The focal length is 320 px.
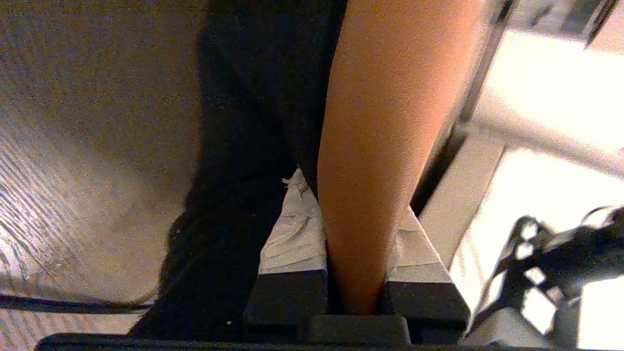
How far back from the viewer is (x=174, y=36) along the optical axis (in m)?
0.276

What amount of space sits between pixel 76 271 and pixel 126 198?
7.1cm

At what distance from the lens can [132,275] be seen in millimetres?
316

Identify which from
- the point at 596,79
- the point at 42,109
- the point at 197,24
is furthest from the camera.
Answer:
the point at 596,79

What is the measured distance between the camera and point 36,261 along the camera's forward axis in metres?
0.234

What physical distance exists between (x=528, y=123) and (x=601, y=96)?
0.359 meters

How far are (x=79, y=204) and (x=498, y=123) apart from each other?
7.750 feet

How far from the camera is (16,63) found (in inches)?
7.58

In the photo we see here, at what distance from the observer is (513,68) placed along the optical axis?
1.918 meters

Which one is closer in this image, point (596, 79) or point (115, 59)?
point (115, 59)

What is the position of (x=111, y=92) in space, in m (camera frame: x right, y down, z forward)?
(-0.155, -0.066, 0.245)

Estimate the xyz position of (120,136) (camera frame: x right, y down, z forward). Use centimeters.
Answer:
(-15.9, -3.4, 26.2)

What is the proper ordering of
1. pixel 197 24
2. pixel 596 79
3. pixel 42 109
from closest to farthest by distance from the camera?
pixel 42 109
pixel 197 24
pixel 596 79

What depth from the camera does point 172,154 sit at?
31.4 cm

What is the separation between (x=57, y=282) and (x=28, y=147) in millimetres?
113

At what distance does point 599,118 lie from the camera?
70.60 inches

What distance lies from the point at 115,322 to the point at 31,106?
0.220 meters

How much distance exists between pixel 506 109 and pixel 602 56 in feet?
1.671

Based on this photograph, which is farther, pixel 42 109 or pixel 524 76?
pixel 524 76

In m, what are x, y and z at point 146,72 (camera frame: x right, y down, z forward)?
(-0.138, -0.088, 0.264)

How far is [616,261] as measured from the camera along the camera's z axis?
1.430 feet

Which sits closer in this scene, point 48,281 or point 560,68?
point 48,281

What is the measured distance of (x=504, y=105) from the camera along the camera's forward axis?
6.667 feet
